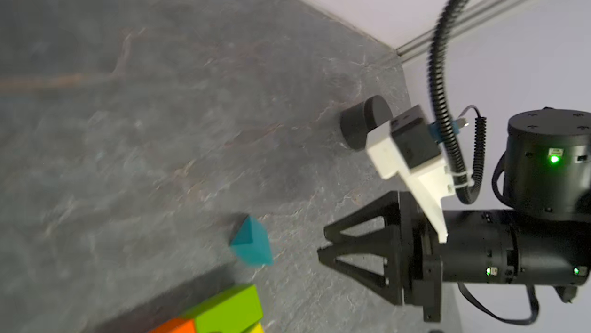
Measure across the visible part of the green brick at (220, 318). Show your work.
True span ≈ 5.6 cm
Opposite edges: (197, 332), (258, 297)
Span in the image = √((258 - 197)² + (332 - 297)²) = 70 px
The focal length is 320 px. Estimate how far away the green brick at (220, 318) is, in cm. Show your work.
Depth = focal length · true span / span in the image = 320 · 5.6 / 70 = 25.6 cm
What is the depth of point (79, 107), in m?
0.24
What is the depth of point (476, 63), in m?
0.70
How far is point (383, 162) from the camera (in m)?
0.21
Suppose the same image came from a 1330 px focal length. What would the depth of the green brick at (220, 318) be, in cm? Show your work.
Depth = focal length · true span / span in the image = 1330 · 5.6 / 70 = 106.4 cm
